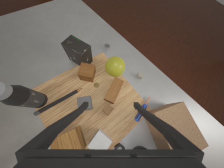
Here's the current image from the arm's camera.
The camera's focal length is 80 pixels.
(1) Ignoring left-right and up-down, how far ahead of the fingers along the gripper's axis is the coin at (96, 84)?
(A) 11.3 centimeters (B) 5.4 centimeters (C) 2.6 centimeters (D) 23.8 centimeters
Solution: (A)
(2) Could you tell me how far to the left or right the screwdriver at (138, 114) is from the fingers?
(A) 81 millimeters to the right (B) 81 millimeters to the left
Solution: (A)
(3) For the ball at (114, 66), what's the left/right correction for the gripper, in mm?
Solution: 11 millimeters to the right
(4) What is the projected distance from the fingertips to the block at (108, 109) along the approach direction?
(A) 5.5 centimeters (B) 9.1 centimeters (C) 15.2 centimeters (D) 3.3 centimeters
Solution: (A)
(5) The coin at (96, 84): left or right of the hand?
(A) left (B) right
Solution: (A)
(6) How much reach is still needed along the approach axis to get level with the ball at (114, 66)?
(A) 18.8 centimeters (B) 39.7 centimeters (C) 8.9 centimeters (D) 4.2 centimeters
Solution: (C)
